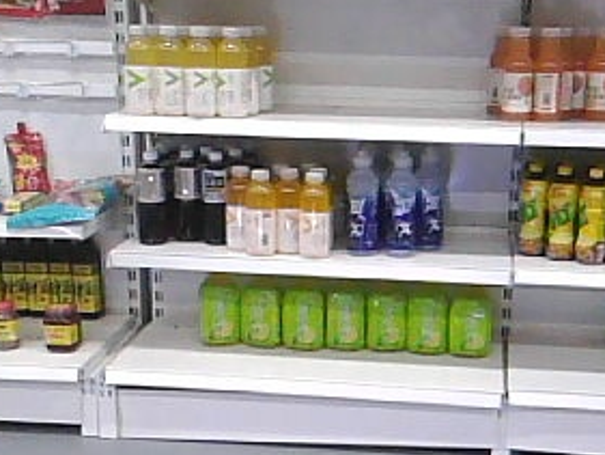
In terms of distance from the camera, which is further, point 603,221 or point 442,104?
point 442,104

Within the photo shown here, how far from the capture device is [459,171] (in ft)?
8.179

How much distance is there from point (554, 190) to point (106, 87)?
108.3cm

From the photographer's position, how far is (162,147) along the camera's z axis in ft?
7.886

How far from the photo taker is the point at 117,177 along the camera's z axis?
2631 mm

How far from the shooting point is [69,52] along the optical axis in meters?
2.558

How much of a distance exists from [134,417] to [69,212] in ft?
1.530

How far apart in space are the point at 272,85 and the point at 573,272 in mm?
769

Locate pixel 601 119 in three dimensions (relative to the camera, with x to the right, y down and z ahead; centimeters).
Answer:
(63.4, -22.9, 224.5)

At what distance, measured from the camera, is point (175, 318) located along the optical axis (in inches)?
104.95

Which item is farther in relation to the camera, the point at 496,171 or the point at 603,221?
the point at 496,171

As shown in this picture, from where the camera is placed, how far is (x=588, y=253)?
7.272 feet

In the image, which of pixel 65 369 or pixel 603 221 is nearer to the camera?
pixel 603 221

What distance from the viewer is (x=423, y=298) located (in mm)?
2362

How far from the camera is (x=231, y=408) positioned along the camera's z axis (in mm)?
2304

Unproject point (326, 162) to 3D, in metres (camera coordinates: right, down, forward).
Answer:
(0.053, -0.147, 2.447)

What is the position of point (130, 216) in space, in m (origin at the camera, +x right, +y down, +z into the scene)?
(-0.412, -0.023, 2.592)

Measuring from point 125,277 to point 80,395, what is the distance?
0.408 metres

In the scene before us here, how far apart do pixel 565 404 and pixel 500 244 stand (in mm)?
408

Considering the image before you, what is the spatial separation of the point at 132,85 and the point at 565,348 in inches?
44.73

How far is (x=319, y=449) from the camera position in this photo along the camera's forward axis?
2285 mm
